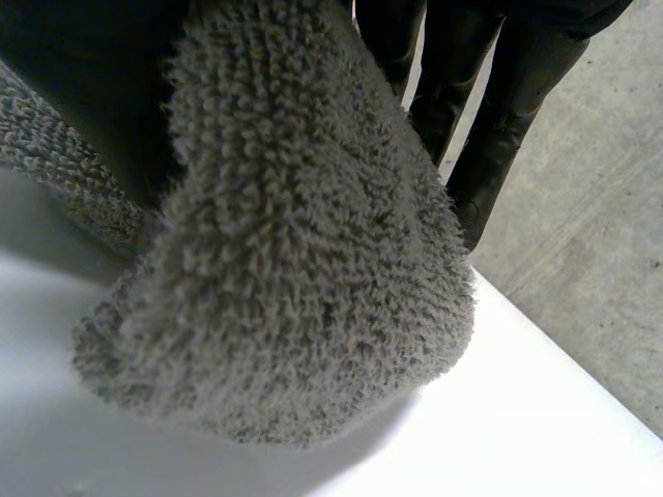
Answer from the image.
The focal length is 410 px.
Give me the range from the camera to the spot at pixel <575, 270>.
Answer:
Approx. 541 mm.
What's the range from the camera to the spot at pixel <598, 172>?
Answer:
Approx. 539 mm.
Distance between the spot at pixel <575, 241> and the spot at pixel <617, 456> please
Answer:
Approx. 317 mm.
What's the camera depth reading for the spot at pixel <645, 230>?
Answer:
Approx. 500 mm.
